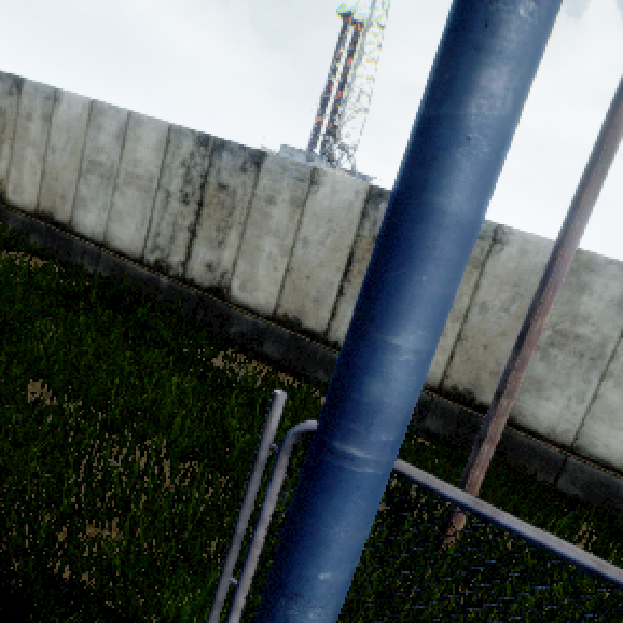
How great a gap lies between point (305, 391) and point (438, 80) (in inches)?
346

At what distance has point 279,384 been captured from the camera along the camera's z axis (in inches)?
429

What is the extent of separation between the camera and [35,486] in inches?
241

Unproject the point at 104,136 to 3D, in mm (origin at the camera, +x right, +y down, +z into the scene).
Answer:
(-4502, -3679, 16175)

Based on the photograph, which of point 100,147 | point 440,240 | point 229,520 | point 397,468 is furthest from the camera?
point 100,147

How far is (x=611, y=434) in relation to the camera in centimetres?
1029

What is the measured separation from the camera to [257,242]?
13.9 meters

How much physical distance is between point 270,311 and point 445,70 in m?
11.7

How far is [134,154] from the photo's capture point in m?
15.7

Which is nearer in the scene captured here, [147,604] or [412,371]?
[412,371]

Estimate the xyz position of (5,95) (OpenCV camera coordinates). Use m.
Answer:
(-7.30, -4.99, 17.96)

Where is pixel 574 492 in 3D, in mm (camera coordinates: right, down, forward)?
(4175, 2867, 10477)

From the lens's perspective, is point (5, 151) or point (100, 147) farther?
point (5, 151)

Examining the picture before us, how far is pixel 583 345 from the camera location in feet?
34.8

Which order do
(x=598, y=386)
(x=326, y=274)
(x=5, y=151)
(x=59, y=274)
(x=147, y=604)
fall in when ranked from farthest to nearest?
(x=5, y=151)
(x=59, y=274)
(x=326, y=274)
(x=598, y=386)
(x=147, y=604)

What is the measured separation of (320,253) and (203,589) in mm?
8716

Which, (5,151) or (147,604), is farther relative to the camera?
(5,151)

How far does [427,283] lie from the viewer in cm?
216

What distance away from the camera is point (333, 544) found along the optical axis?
2292mm

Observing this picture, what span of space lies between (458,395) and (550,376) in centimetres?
158

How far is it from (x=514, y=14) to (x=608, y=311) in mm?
9301

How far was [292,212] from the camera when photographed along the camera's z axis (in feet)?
44.4

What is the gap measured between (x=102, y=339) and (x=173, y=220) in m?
4.57
